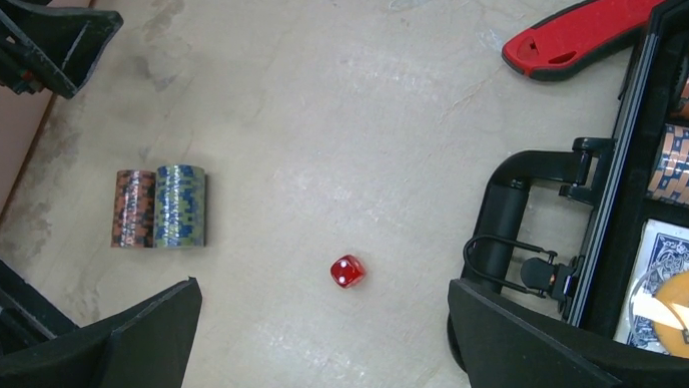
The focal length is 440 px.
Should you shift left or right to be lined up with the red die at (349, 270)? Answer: right
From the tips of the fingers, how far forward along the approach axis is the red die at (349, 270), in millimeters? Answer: 95 mm
